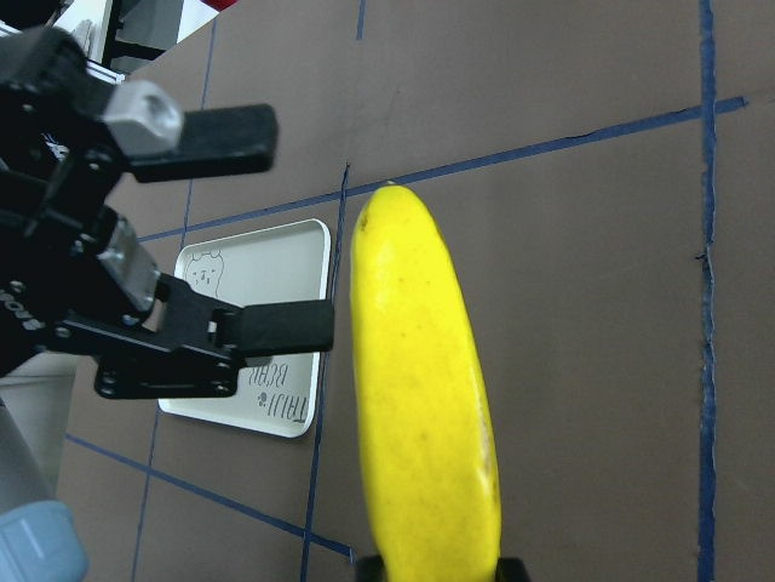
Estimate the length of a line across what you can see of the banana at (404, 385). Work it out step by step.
Real size ≈ 3.5 cm
Edges: (356, 389), (482, 379)
Apparent size = √((482 − 356)² + (389 − 379)²) = 126 px
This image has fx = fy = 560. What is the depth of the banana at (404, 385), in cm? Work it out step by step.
Distance from the camera = focal length × real size / apparent size = 560 × 3.5 / 126 = 15.6 cm
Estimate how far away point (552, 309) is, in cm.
47.4
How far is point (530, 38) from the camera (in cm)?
53.7
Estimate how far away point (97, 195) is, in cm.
21.4
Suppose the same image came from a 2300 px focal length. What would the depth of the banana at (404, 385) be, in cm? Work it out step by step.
Distance from the camera = focal length × real size / apparent size = 2300 × 3.5 / 126 = 63.9 cm
